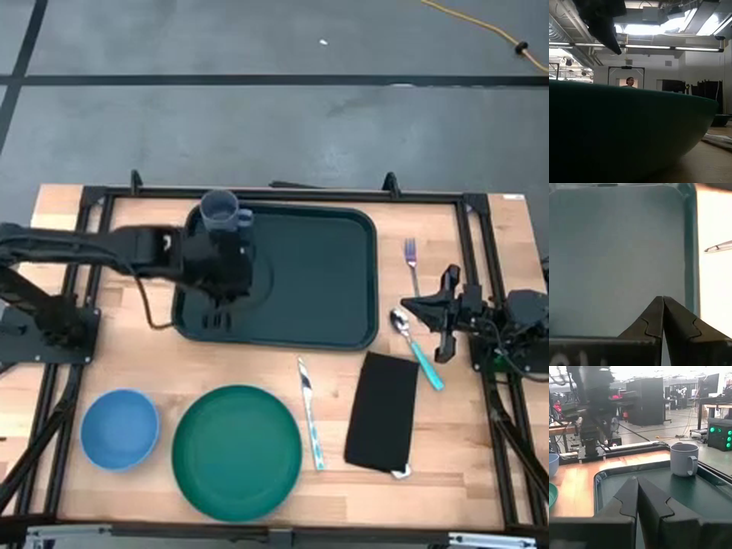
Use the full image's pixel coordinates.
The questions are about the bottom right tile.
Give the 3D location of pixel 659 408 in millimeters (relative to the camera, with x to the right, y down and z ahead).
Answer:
(571, -1516, 5135)

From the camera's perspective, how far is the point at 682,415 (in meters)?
5.353

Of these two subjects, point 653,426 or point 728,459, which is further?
point 653,426

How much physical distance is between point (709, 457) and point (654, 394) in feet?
9.117

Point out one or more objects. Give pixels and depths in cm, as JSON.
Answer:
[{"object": "table", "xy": [576, 473], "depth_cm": 61.6}, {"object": "tray", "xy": [658, 481], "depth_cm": 53.5}]

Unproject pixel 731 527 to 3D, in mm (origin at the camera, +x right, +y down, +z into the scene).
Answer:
(19, 14, 36)

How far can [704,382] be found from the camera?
3.954 m

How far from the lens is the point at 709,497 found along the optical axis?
1.442 ft

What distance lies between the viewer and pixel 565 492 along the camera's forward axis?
477 mm

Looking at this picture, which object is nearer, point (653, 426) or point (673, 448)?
point (673, 448)

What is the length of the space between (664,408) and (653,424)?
58.1 centimetres

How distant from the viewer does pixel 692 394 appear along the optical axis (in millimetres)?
5222

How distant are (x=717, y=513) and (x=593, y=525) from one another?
1.324 feet

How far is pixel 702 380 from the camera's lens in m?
3.988

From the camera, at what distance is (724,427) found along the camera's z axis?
3338 mm

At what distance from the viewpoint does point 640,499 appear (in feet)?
0.290

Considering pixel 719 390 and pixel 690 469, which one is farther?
pixel 719 390
